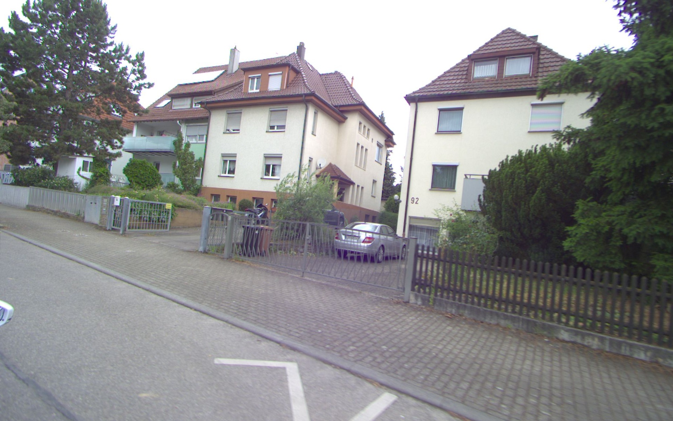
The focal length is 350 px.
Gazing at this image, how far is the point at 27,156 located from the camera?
59.5ft

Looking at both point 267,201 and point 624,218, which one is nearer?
point 624,218

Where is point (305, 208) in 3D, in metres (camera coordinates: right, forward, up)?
(-1.15, 12.18, 0.39)

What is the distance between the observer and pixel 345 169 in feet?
77.8

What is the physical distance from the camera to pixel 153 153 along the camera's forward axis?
93.7 ft

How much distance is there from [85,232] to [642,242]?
14.8m

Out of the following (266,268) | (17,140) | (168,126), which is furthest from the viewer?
(168,126)

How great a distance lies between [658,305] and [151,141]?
30867mm

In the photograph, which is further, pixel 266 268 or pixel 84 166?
pixel 84 166

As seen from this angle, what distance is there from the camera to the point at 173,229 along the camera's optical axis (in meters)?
15.2

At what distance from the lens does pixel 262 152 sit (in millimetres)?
22149

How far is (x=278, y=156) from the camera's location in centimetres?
2173

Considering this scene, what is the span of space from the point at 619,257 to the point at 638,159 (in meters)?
2.07

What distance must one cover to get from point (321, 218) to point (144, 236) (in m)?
6.28

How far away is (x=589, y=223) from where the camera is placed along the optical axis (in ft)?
22.5

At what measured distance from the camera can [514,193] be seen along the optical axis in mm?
9090

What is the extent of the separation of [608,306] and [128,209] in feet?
44.2

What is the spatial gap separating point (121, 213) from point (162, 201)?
2.01m

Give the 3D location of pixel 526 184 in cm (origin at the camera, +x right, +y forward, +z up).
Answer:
(485, 890, 89)

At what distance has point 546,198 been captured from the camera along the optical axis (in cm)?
848

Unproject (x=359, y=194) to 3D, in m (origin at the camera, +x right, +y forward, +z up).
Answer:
(1.59, 25.00, 1.74)

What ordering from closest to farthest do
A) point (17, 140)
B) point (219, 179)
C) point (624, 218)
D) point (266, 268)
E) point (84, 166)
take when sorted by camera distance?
point (624, 218) < point (266, 268) < point (17, 140) < point (84, 166) < point (219, 179)
